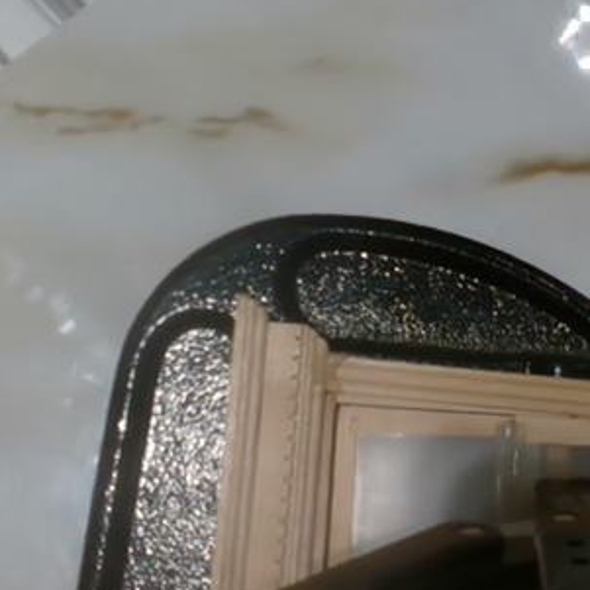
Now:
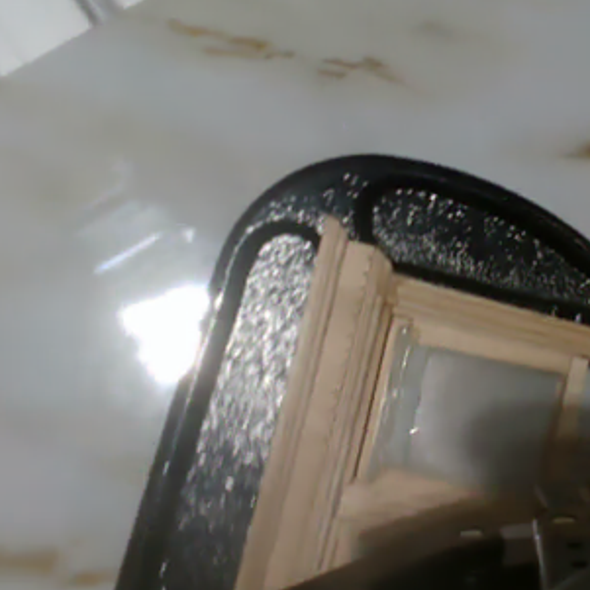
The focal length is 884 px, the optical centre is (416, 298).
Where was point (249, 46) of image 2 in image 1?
[112, 119]
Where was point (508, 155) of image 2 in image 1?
[435, 192]
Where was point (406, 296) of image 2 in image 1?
[349, 379]
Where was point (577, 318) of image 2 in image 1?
[556, 371]
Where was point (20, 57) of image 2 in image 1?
out of view
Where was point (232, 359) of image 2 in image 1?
[148, 496]
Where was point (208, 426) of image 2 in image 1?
[130, 585]
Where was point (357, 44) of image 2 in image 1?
[239, 96]
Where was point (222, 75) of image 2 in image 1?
[85, 158]
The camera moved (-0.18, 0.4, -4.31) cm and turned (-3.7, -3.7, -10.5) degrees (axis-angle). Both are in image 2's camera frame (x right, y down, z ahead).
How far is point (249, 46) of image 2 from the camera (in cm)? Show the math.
Match in image 1: (112, 119)
Lens distortion: small
Corrected for the turn = (112, 119) rotated by (3.7, 3.7, 10.5) degrees = (212, 15)
Shift in x = 212 - 249 = -37 px
Pixels from centre = 212 - 416 = -204 px
Depth = (focal length × move right - pixels from centre × move ahead) / shift = (884 × (-0.18) - (-204) × (-4.31)) / (-37) = (-159.12 - 879.24) / (-37) = -1038.36 / (-37) = 28.1 cm
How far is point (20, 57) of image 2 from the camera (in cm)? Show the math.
Match in image 1: out of view, so can't triangulate
Estimated depth ≈ 28.1 cm
